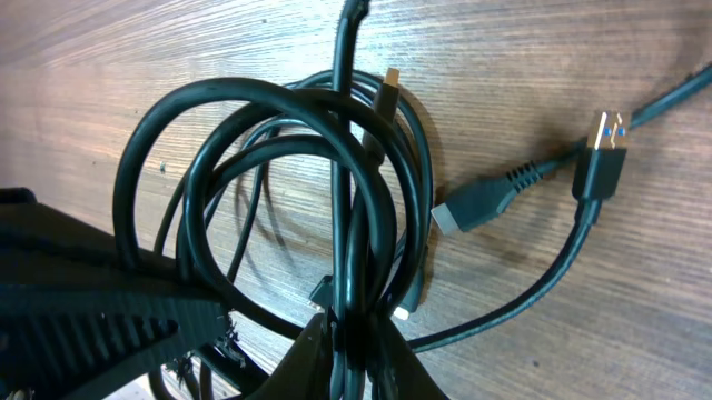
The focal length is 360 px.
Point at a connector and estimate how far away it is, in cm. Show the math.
Position in the image: (599, 167)
Endpoints: (590, 199), (614, 111)
Span in the image = √((614 - 590)² + (199 - 111)²) = 91 px
Real span ≈ 3.1 cm
Depth = focal length × real span / span in the image = 360 × 3.1 / 91 = 12.3 cm
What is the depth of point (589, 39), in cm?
14.1
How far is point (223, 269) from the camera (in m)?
0.297
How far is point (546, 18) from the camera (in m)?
0.147
